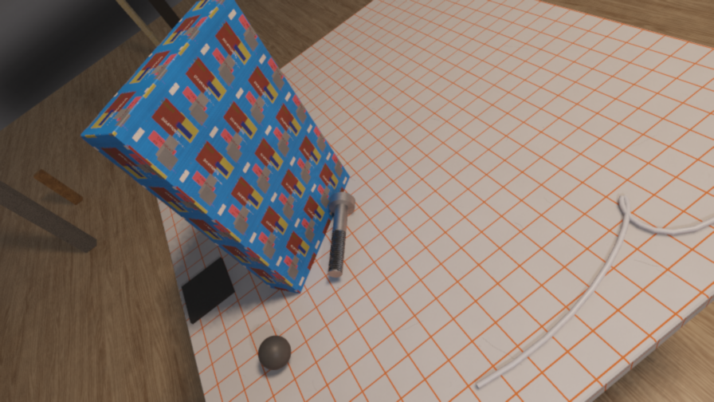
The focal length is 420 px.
<question>Please tell me the depth of the bolt near column 341, row 210 as seen from the camera. Reply in plain English.</question>
<answer>59.0 cm.</answer>
<question>Give the range difference of the point at column 256, row 272 relative to the box near column 226, row 144. Reply in plain English.</question>
<answer>Close to 10.3 cm.</answer>
<question>What depth would a depth sensor at the camera report for the ball near column 274, row 352? Reply in plain English.</question>
<answer>Somewhere near 48.8 cm.</answer>
<question>Need to know the nearer one: the point at column 199, row 124 or the point at column 258, row 253. Reply in plain English.</question>
<answer>Looks like the point at column 199, row 124.</answer>
